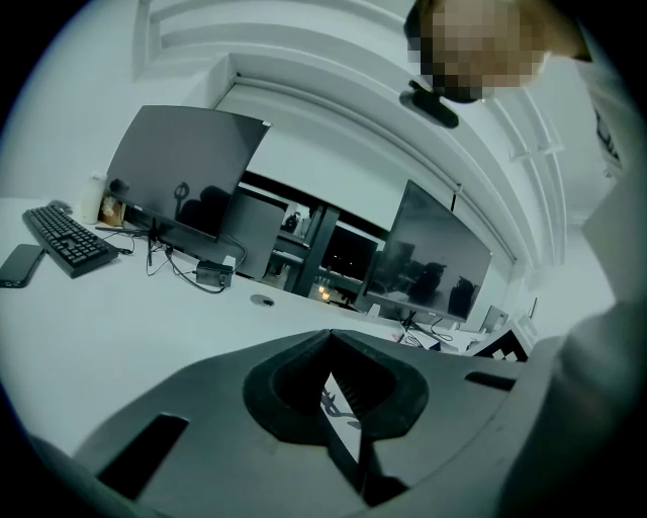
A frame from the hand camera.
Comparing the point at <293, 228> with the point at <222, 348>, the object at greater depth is the point at <293, 228>.
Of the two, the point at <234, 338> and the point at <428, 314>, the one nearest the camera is the point at <234, 338>.
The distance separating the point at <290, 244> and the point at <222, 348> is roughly 66 centimetres.
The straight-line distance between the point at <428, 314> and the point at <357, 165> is 79 centimetres.
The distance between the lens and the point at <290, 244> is 80 centimetres.
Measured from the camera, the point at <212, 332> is 20 centimetres away.
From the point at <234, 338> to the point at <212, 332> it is 4 centimetres.
